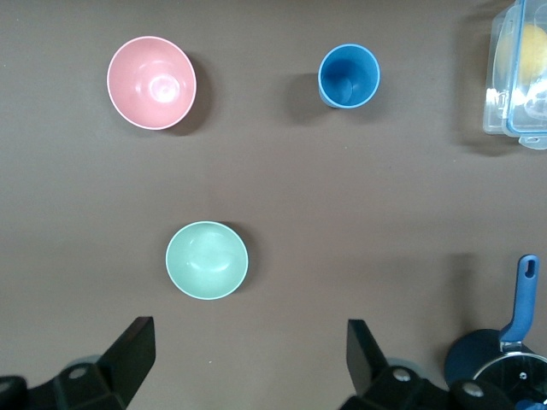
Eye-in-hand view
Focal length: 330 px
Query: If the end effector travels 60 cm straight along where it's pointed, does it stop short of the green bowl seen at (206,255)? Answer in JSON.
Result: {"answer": false}
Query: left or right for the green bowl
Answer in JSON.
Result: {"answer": "left"}
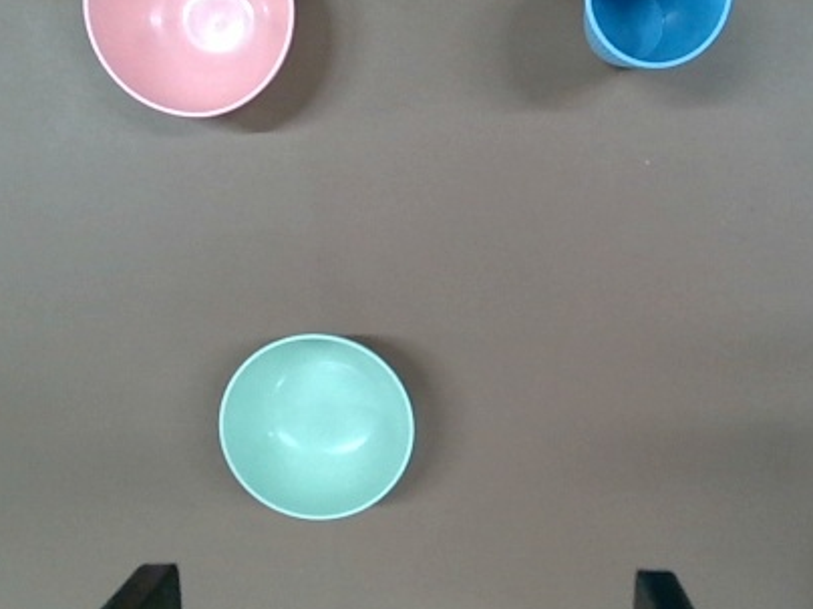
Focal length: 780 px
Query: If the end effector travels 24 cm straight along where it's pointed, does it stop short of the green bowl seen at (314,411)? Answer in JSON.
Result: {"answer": true}
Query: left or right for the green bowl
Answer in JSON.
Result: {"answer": "left"}
